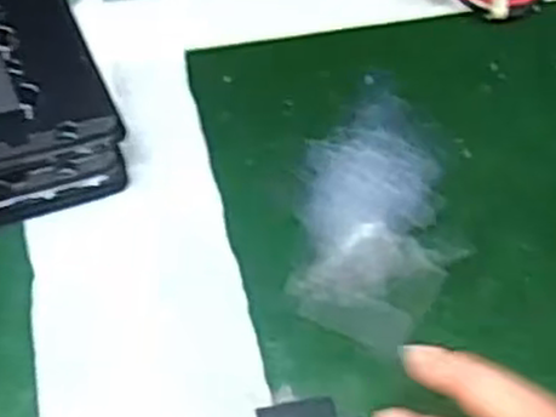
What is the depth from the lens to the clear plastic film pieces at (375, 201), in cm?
42.5
